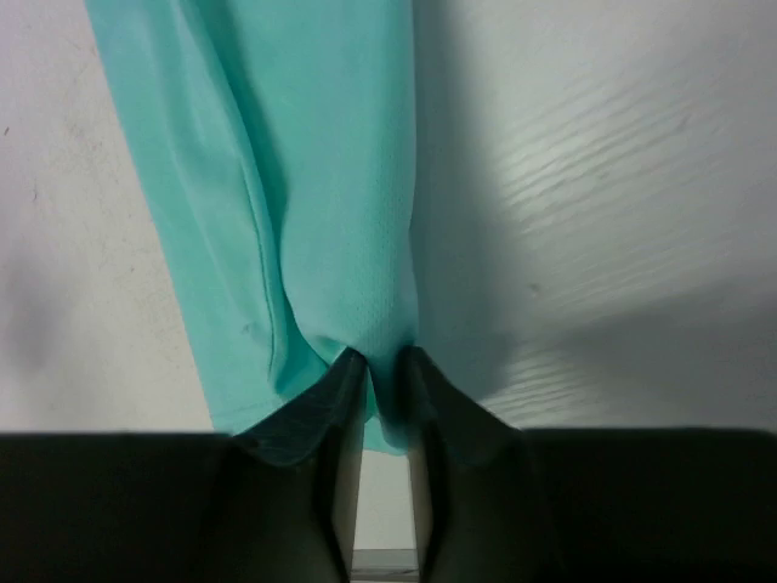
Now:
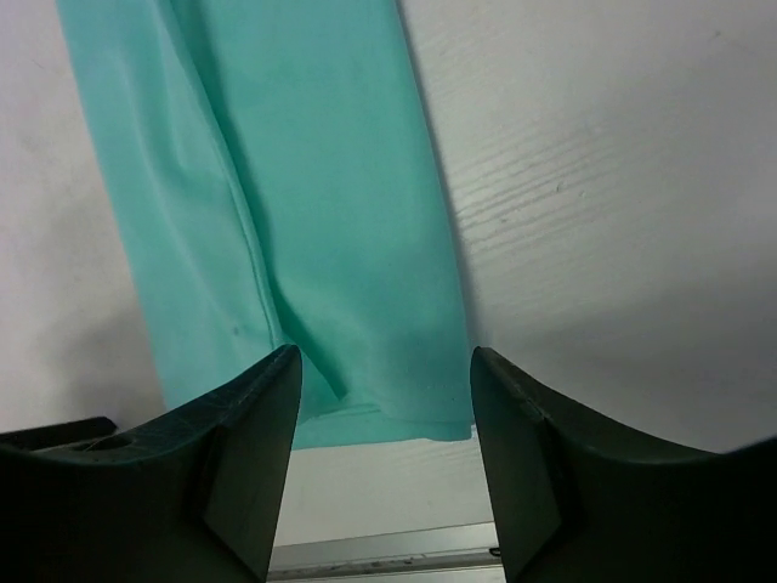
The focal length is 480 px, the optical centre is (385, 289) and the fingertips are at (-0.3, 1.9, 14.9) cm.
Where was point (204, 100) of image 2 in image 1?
[218, 69]
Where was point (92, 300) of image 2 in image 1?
[144, 289]
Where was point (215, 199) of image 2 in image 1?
[228, 181]
